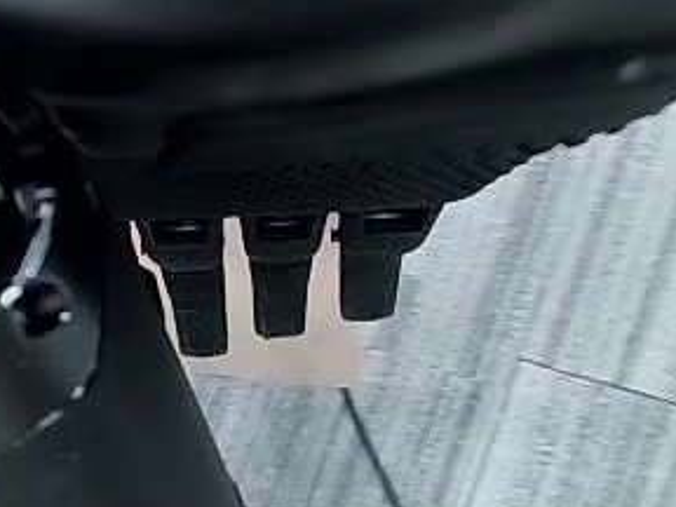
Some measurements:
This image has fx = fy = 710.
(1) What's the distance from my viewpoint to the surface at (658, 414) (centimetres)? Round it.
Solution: Around 56 centimetres
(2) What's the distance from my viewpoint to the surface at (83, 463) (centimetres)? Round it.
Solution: Around 7 centimetres
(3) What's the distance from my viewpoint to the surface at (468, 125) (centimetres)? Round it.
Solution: Around 7 centimetres
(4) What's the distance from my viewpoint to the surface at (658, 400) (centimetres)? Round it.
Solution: Around 56 centimetres
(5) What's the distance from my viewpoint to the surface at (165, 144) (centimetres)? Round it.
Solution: Around 7 centimetres
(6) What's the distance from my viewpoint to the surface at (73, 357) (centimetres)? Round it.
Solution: Around 6 centimetres
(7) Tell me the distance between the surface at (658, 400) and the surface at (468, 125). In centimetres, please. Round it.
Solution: Around 55 centimetres
